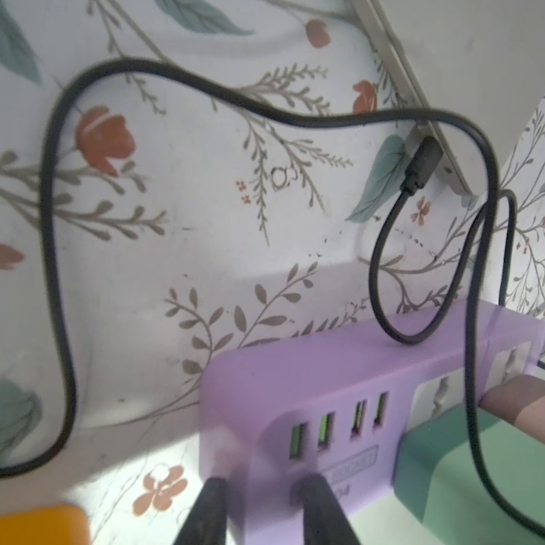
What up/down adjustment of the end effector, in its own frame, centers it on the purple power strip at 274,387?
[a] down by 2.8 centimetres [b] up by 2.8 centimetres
b
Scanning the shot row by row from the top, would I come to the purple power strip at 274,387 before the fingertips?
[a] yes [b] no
a
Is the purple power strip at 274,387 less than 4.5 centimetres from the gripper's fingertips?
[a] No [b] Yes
b
